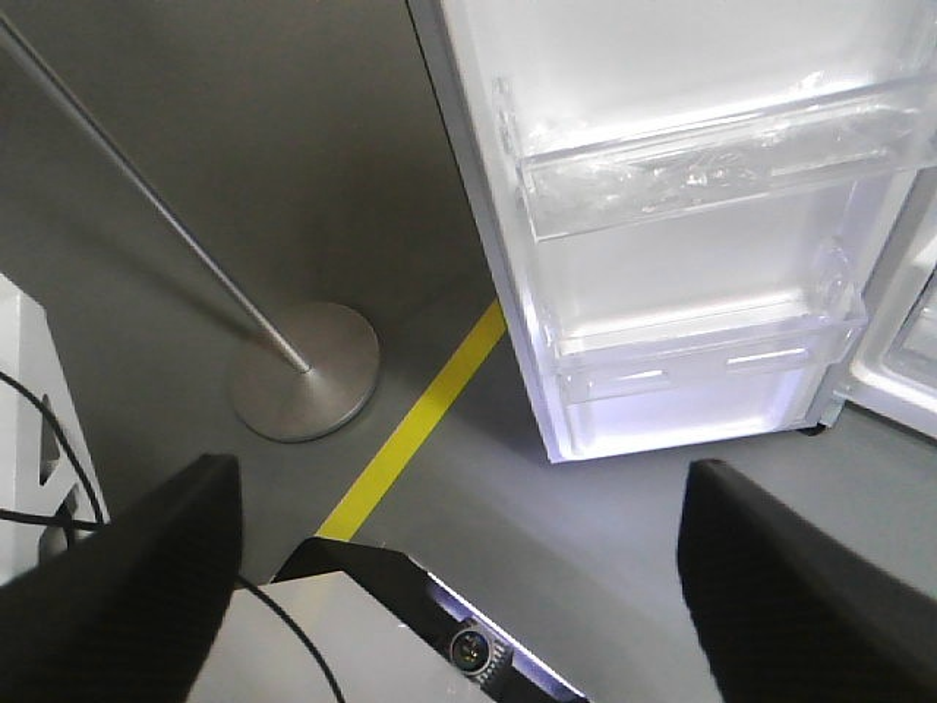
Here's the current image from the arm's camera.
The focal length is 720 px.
Q: how much further forward from fingertips to the fridge
A: 364 millimeters
Q: Which way is the fridge, left or right of the gripper jaws?
A: right
